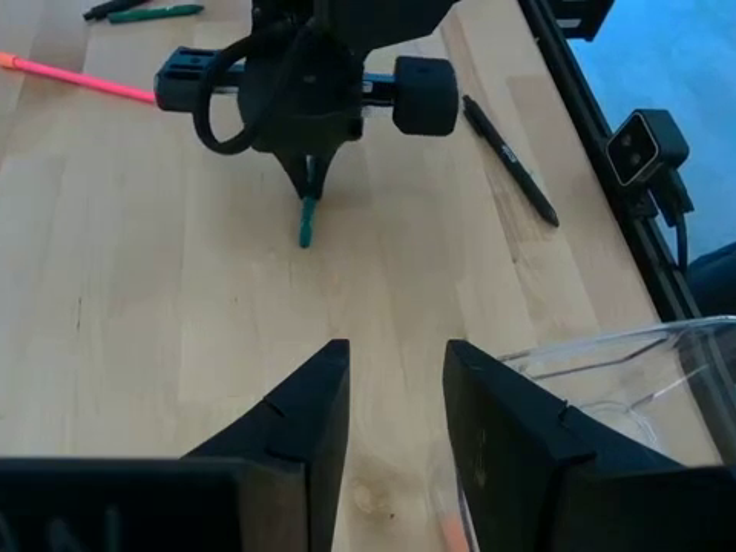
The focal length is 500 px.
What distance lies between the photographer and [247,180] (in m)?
0.387

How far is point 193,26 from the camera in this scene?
1.546 ft

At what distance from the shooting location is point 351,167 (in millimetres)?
402

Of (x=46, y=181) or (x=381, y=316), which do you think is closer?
(x=381, y=316)

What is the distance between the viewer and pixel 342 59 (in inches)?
10.37

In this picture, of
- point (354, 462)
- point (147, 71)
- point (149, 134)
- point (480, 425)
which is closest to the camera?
point (480, 425)

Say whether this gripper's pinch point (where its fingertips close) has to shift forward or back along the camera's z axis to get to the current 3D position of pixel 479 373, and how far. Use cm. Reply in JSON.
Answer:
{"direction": "back", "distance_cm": 2.4}

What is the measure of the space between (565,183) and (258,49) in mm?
267

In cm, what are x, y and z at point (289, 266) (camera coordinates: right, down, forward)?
(-5.7, -0.7, 35.3)

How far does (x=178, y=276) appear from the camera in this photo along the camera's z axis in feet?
1.122

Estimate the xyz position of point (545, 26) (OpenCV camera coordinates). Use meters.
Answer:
(0.181, -0.256, 0.513)

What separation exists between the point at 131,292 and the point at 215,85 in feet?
0.487

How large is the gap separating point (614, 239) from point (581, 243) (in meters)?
0.027

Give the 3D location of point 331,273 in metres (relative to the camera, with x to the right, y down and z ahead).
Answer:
(-0.026, -0.002, 0.353)

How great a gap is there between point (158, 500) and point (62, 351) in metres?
0.331

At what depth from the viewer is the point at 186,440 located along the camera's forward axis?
11.43 inches

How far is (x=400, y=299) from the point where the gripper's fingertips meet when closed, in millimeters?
239

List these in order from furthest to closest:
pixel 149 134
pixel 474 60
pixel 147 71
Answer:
pixel 474 60 → pixel 147 71 → pixel 149 134

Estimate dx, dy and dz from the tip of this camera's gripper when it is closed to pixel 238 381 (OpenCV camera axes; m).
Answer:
(-0.089, 0.046, 0.201)

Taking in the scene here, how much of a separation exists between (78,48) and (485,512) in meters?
0.522

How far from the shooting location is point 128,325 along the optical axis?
321 millimetres

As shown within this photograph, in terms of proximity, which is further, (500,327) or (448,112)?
(500,327)

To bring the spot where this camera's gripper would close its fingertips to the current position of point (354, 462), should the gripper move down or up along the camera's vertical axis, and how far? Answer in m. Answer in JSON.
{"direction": "down", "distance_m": 0.091}

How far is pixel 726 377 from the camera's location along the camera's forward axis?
338mm

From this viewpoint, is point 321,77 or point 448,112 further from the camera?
point 448,112

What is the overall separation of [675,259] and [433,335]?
0.667ft

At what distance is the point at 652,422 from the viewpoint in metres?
0.322
